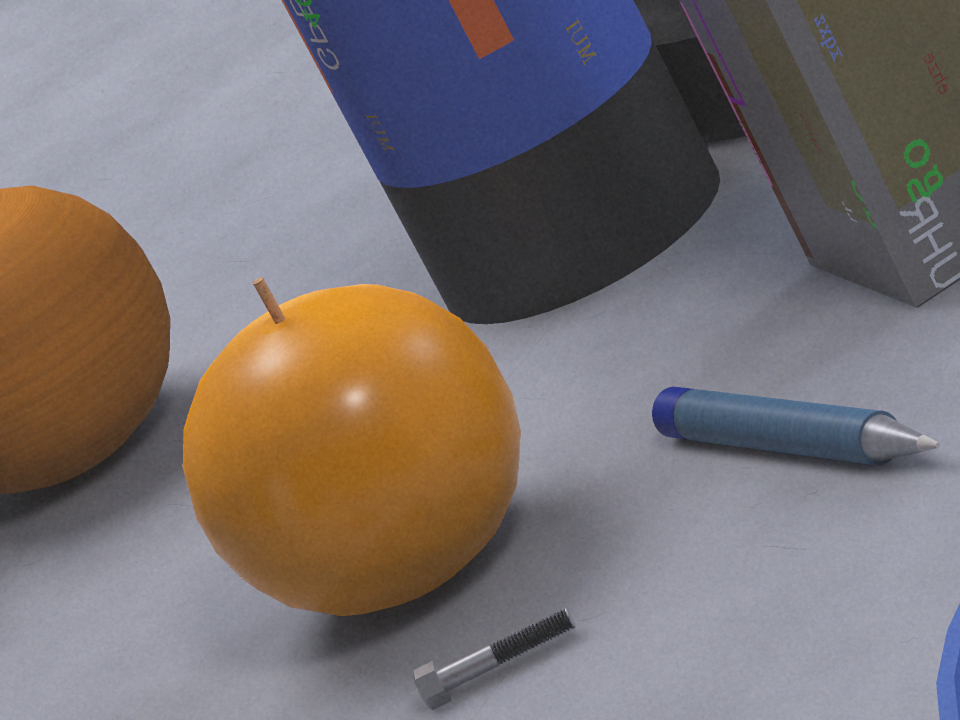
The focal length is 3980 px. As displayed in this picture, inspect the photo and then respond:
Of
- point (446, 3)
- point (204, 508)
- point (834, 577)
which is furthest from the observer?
point (446, 3)

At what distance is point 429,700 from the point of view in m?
0.802

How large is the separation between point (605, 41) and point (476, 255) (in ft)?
0.199

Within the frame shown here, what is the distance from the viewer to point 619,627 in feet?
2.617

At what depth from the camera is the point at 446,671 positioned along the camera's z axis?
803 mm

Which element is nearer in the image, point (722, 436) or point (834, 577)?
point (834, 577)

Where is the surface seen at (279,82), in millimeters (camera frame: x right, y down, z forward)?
(-62, -86, 1233)

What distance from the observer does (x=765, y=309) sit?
2.961ft

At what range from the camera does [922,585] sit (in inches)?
29.66

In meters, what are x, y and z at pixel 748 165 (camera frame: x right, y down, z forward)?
(0.067, -0.048, 0.985)

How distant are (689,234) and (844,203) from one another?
4.05 inches

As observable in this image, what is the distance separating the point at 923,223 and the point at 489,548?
11.7 cm

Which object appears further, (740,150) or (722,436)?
(740,150)

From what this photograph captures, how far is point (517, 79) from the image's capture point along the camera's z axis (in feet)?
3.081

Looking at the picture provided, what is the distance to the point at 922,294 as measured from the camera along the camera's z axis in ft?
2.831

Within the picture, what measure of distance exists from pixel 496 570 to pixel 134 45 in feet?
1.765

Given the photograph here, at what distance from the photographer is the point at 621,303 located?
946 millimetres
